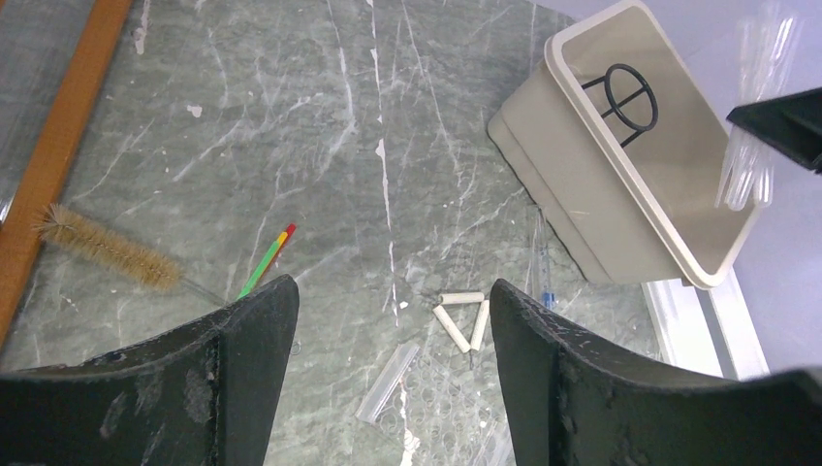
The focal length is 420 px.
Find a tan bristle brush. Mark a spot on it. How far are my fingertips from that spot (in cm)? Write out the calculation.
Where the fingertips would meet: at (392, 285), depth ≈ 14.9 cm
Tan bristle brush: at (67, 230), depth ≈ 28.7 cm
Ahead = object depth - fingertip depth = 28.7 - 14.9 = 13.8 cm
Right of the fingertips ≈ -23.2 cm
Down from the fingertips ≈ -2.1 cm
Straight-line distance = √(ahead² + right² + down²) = √(13.8² + (-23.2)² + (-2.1)²) = 27.1 cm
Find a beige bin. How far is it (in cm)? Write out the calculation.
Pixel: (643, 230)
Edges: (548, 40), (707, 287)
Apparent size = √((707 - 548)² + (287 - 40)²) = 294 px
Physical size ≈ 27.7 cm
Distance from the camera = focal length × physical size / apparent size = 420 × 27.7 / 294 = 39.6 cm
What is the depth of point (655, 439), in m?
0.05
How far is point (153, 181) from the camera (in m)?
0.34
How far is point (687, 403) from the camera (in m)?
0.04
